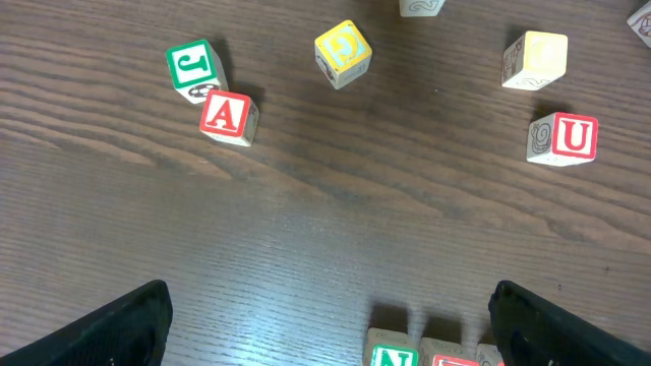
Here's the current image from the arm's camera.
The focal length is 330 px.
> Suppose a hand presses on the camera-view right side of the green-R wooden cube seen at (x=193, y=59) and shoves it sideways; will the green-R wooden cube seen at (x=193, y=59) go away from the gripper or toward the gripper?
away from the gripper
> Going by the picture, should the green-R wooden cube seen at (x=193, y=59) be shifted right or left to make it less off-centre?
right
